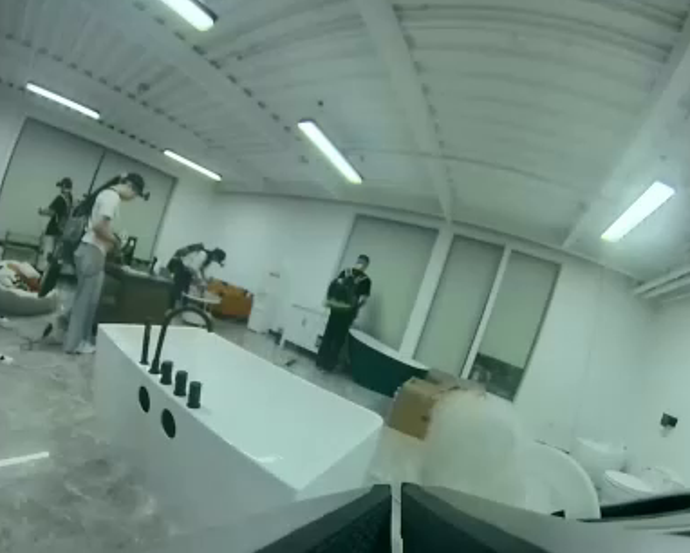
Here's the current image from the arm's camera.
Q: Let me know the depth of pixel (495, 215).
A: 370.0 centimetres
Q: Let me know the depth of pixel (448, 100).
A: 216.3 centimetres
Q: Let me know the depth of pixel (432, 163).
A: 288.9 centimetres
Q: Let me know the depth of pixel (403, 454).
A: 180.7 centimetres
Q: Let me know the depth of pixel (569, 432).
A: 249.2 centimetres
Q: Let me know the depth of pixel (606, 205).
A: 196.5 centimetres
